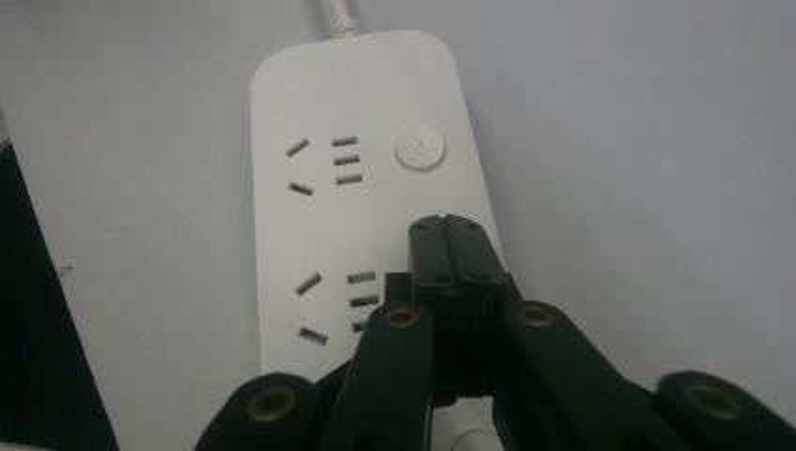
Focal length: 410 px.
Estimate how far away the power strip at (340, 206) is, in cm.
11.7
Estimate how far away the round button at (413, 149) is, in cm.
12.5
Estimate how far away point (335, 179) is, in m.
0.12
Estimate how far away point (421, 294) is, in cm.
7.3
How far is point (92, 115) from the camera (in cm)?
16.7
